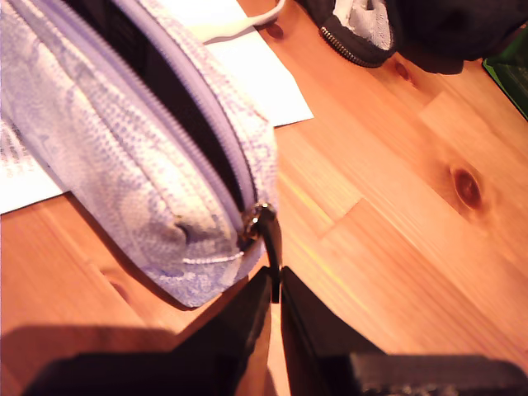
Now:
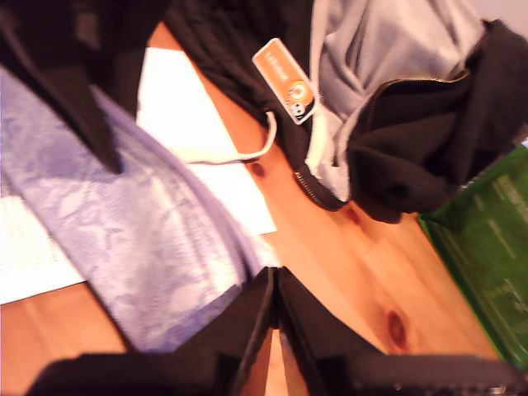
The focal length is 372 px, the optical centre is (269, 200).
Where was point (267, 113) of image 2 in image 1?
out of view
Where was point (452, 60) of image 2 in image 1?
out of view
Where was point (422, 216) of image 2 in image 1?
[489, 61]
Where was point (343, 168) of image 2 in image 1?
[380, 10]
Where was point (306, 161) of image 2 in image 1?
[334, 11]
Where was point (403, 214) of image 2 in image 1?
[465, 63]
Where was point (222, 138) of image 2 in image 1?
[227, 1]
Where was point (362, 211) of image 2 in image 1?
[412, 64]
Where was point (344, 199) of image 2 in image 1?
[386, 47]
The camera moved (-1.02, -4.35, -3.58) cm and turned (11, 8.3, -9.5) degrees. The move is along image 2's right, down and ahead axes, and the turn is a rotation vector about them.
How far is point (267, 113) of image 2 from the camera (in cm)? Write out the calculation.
Same point in image 1: out of view, so can't triangulate
Depth by eye ≈ 35.5 cm
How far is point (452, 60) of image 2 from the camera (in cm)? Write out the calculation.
Same point in image 1: out of view, so can't triangulate
Depth by eye ≈ 38.1 cm
